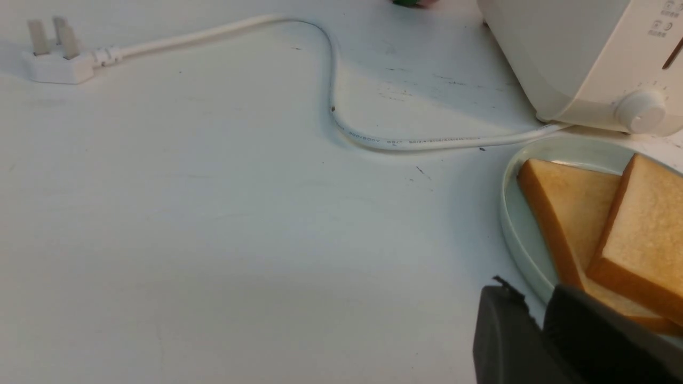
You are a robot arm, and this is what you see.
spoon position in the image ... No spoon in this image.
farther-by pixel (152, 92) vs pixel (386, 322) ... 0.081 m.
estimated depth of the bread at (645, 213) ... 0.290 m.
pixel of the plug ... (56, 59)
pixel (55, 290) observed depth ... 0.210 m.
